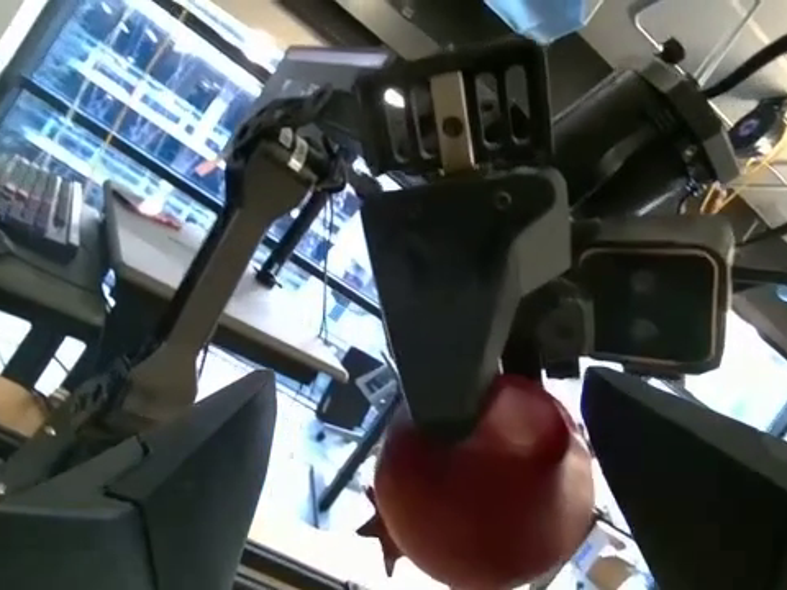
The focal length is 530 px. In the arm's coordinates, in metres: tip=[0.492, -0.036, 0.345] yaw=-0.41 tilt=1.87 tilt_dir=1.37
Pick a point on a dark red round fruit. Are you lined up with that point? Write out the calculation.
Dark red round fruit: at (482, 499)
Where the gripper would land, going straight down: (435, 391)
Offset right in the image ≈ 0.018 m
Offset up in the image ≈ -0.008 m
Image right, in the arm's axes = (cos(yaw), sin(yaw)) = (cos(-0.41), sin(-0.41)) = (0.917, -0.399)
Image up, in the arm's axes = (-sin(yaw), cos(yaw)) = (0.399, 0.917)
Move = offset right * image right + offset up * image up = 0.018 * (0.917, -0.399) + (-0.008) * (0.399, 0.917) = (0.013, -0.015) m
Goal = tip + move = (0.492, -0.036) + (0.013, -0.015) = (0.505, -0.051) m
Length of the move = sqrt(0.013^2 + (-0.015)^2) = 0.01985 m
Lined up (within 0.02 m)? 0.01985 < 0.02, so yes
